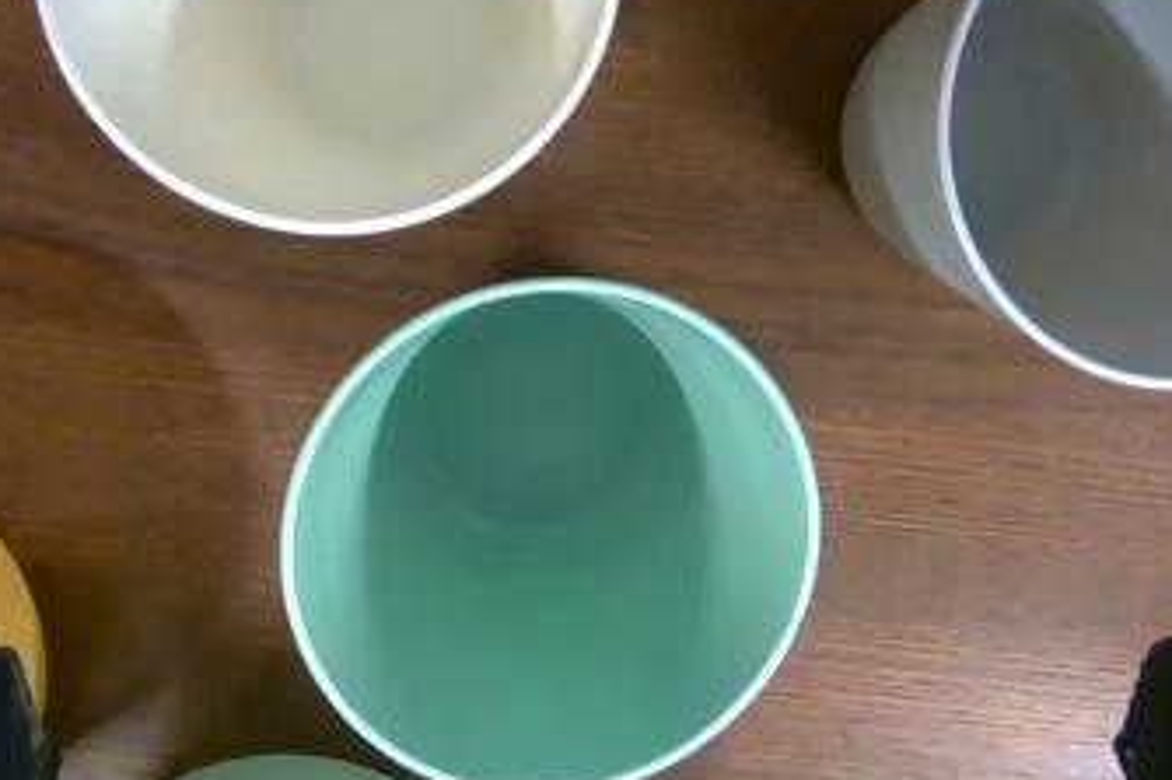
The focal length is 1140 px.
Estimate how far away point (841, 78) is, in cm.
24.1
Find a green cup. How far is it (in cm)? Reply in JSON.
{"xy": [551, 512], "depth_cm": 24.6}
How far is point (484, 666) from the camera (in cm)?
19.6
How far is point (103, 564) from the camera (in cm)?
24.3
